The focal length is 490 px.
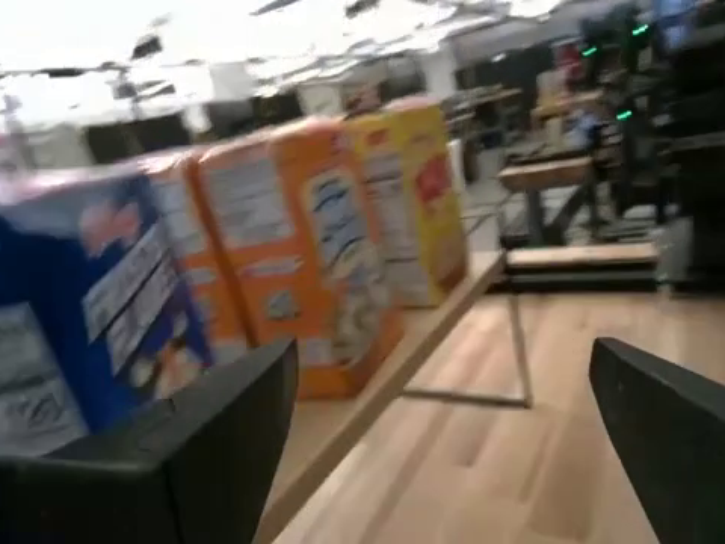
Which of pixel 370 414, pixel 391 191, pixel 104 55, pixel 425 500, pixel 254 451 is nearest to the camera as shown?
pixel 254 451

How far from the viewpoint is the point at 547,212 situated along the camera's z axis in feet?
5.999

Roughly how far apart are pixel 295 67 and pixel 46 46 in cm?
187.8

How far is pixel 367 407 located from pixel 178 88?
4.671 m

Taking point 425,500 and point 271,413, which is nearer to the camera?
point 271,413

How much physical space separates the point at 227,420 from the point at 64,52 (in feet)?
15.911

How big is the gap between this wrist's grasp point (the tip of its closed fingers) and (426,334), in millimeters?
174

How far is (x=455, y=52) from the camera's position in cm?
419.3

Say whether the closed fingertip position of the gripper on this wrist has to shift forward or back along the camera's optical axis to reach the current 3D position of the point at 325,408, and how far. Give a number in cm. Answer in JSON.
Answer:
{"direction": "forward", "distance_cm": 12.3}

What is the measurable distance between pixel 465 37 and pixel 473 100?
52.5 centimetres

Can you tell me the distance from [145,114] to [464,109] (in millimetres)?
2736

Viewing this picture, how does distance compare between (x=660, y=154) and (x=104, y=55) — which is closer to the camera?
(x=660, y=154)

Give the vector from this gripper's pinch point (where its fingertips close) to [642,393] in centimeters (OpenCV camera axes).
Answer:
(3.0, 0.2, -2.5)

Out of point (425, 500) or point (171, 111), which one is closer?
point (425, 500)

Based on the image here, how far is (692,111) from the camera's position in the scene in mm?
377

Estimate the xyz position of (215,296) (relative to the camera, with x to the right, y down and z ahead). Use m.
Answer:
(-0.070, 0.012, 0.242)

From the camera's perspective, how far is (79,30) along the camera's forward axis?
13.154 feet

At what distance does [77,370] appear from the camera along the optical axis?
0.438ft

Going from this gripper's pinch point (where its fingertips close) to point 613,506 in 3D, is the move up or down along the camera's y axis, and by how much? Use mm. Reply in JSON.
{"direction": "down", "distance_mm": 134}

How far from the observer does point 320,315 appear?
0.729 ft

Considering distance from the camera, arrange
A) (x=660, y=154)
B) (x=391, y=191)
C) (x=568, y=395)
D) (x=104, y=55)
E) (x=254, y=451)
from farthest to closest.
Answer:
(x=104, y=55), (x=568, y=395), (x=660, y=154), (x=391, y=191), (x=254, y=451)

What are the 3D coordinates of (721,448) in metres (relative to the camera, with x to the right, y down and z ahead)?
(0.051, 0.025, 0.065)

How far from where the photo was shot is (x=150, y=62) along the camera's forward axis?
4.210 meters

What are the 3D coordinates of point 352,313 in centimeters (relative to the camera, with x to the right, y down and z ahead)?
(-0.4, 2.0, 23.7)

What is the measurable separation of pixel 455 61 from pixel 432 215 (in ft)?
14.355

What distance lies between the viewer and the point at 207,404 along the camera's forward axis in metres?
0.074

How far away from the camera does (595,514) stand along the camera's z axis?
0.996ft
